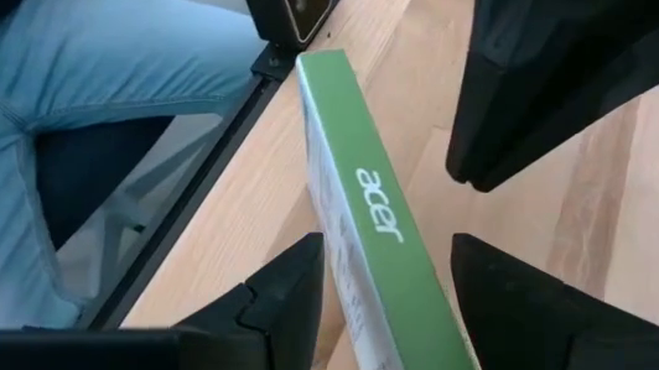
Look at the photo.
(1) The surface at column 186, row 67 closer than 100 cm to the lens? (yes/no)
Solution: yes
